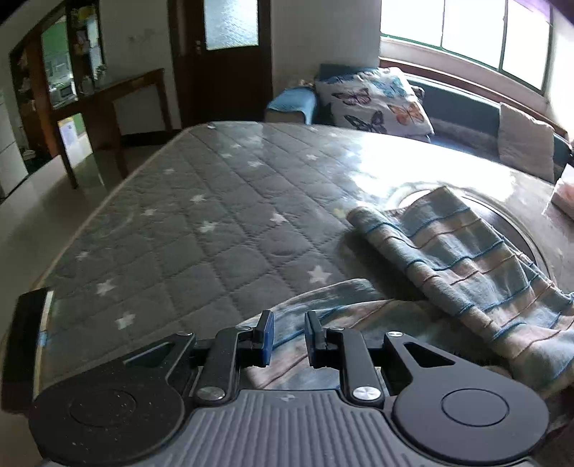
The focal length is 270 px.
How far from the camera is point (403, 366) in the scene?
0.240 feet

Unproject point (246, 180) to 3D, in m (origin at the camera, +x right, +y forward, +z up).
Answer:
(-0.066, 0.395, 0.110)

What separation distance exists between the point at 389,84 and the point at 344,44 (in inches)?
19.78

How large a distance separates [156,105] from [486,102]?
267.7 centimetres

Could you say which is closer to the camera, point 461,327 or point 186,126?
point 461,327

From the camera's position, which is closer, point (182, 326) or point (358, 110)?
point (182, 326)

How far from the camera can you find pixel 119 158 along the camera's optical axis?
145.5 cm

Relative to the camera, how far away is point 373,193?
37.4 cm

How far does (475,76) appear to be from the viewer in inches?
63.64

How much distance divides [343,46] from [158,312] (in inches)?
77.01

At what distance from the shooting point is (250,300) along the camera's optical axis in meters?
0.245

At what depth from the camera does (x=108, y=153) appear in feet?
7.349

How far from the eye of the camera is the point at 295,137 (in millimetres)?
522

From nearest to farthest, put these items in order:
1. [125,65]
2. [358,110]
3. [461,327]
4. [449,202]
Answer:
1. [461,327]
2. [449,202]
3. [358,110]
4. [125,65]

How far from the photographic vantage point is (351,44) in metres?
1.386

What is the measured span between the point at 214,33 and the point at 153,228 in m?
2.361

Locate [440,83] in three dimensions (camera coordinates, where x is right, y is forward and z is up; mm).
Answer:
(1121, 1442, 1250)

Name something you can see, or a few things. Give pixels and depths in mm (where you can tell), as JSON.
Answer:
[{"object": "blue sofa", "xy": [462, 104], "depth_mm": 1343}, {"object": "bright window", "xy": [473, 28]}, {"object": "grey quilted cover", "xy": [201, 223], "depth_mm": 323}, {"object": "butterfly pillow", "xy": [373, 96], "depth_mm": 1272}]
